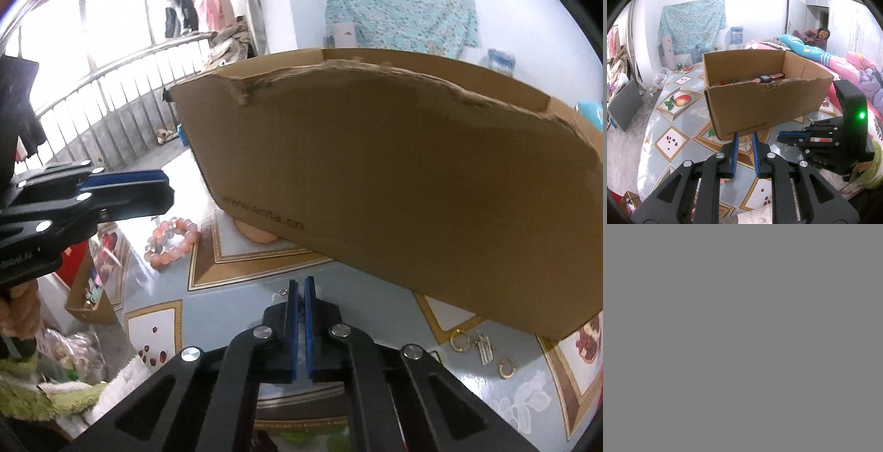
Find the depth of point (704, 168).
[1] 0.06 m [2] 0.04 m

1

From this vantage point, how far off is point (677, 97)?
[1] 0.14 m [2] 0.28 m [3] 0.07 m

2

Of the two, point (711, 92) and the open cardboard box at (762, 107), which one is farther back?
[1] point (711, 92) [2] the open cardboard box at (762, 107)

2

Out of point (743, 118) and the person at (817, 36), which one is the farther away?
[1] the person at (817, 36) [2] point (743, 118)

1

